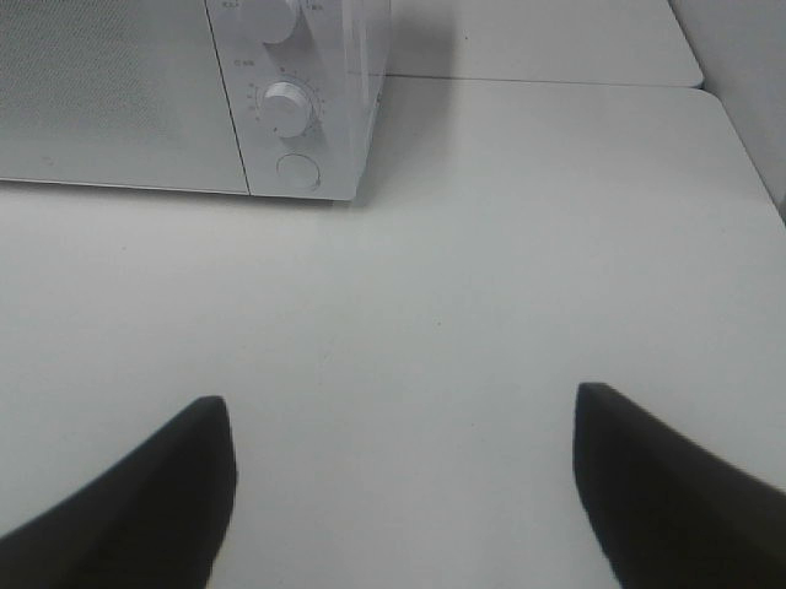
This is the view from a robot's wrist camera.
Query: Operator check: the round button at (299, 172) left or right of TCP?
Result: Easy: left.
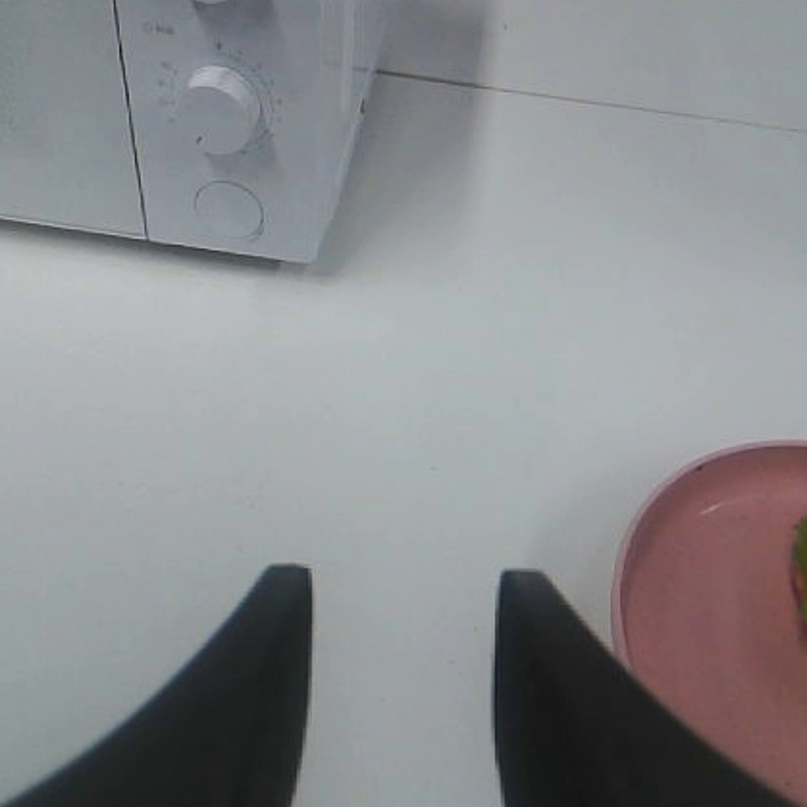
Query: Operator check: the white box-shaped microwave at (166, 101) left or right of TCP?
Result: Easy: left.
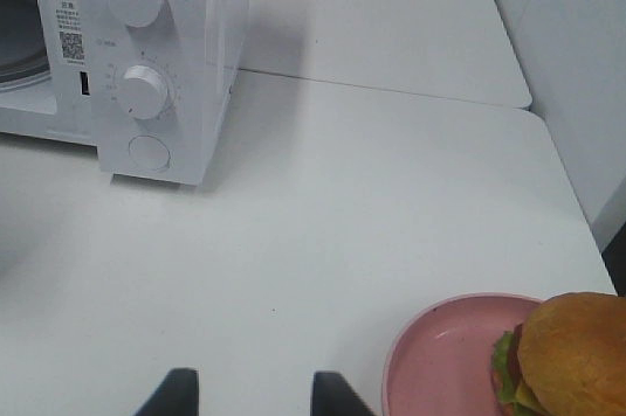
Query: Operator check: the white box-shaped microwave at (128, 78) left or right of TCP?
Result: Easy: left.
